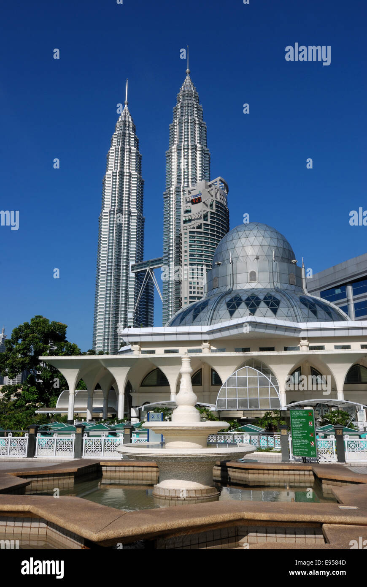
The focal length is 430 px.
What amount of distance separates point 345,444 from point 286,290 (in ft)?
99.3

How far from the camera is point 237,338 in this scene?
3934 cm

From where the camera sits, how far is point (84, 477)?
13.2m

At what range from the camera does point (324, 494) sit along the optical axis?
11266 millimetres

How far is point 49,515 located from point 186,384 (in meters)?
5.35

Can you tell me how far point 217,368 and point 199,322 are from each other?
22.5 ft

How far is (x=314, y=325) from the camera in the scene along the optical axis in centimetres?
3847

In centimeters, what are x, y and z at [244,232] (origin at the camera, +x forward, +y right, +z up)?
(4997, 696, 696)

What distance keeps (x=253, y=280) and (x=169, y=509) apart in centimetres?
4106

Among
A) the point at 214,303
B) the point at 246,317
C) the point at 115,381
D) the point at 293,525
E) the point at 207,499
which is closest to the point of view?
the point at 293,525

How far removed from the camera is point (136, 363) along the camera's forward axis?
39.4 metres

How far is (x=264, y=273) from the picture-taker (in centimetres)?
4747

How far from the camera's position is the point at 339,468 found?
13484mm

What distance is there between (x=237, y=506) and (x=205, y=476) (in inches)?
138

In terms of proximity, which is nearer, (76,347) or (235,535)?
(235,535)

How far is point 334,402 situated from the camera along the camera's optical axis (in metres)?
29.8

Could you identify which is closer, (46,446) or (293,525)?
(293,525)

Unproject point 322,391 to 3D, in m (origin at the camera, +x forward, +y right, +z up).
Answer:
(39.59, 12.71, -8.90)

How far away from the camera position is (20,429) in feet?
85.9

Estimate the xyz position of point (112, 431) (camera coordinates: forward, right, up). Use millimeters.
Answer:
(25578, -4161, -8110)

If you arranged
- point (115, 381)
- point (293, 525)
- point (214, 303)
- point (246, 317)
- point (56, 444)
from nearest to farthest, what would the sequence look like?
point (293, 525)
point (56, 444)
point (246, 317)
point (214, 303)
point (115, 381)

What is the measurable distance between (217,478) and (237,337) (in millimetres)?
24578
